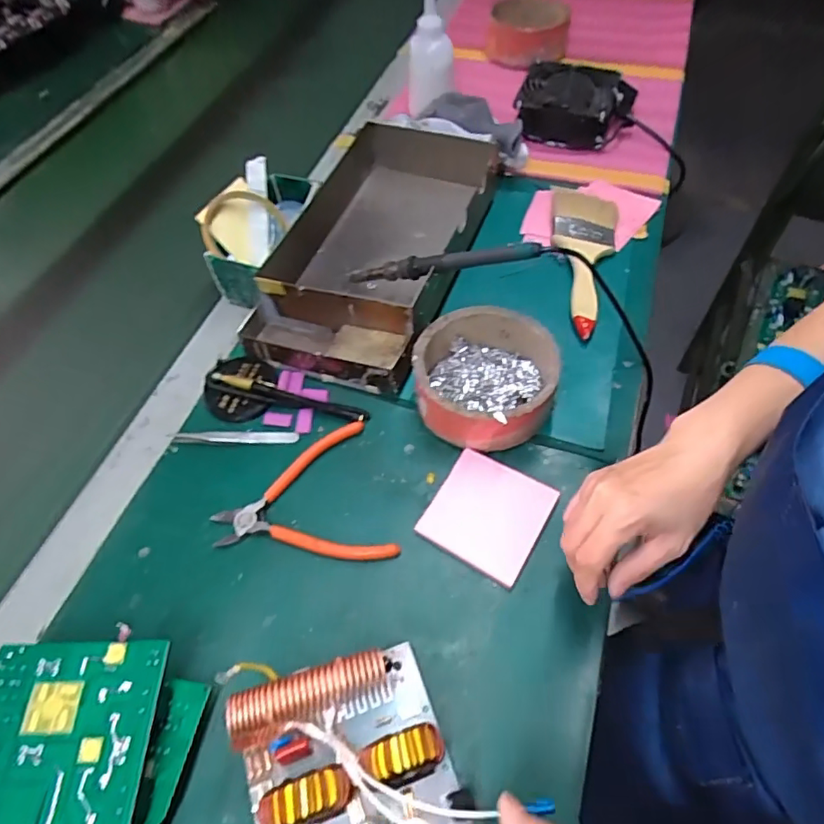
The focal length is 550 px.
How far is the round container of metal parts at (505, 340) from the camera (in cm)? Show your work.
Opposite edges: (412, 372), (561, 372)
Real span parallel to the image plane: about 13.1 cm
Span in the image = 561 - 412 = 149 px
Depth = focal length * real span / span in the image = 550 * 13.1 / 149 = 48.4 cm
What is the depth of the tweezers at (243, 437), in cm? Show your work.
Opposite edges: (173, 437), (299, 437)
Real span parallel to the image plane: about 11.4 cm
Span in the image = 299 - 173 = 126 px
Depth = focal length * real span / span in the image = 550 * 11.4 / 126 = 49.8 cm
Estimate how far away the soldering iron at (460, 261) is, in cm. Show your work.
Opposite edges: (348, 279), (540, 245)
Real span parallel to the image plane: about 18.3 cm
Span in the image = sqrt((540 - 348)^2 + (279 - 245)^2) = 195 px
Depth = focal length * real span / span in the image = 550 * 18.3 / 195 = 51.6 cm
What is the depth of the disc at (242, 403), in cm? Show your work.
Opposite edges: (205, 384), (275, 384)
Real span parallel to the image plane: about 6.7 cm
Span in the image = 275 - 205 = 70 px
Depth = focal length * real span / span in the image = 550 * 6.7 / 70 = 52.6 cm
